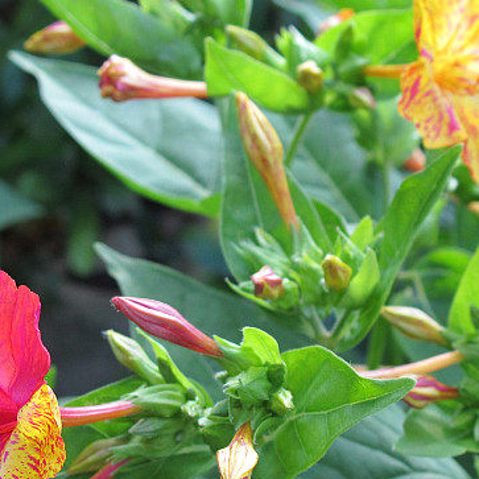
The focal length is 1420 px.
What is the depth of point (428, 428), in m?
0.18
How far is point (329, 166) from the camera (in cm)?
22.4
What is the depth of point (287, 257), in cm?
18.0
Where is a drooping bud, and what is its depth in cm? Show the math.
Location: (265, 156)
Endpoints: (240, 91), (296, 228)
Size in the image = sqrt((296 - 240)**2 + (228 - 91)**2) = 148 px
Actual size ~ 1.9 cm
Depth = focal length * actual size / size in the image = 1420 * 1.9 / 148 = 18.2 cm
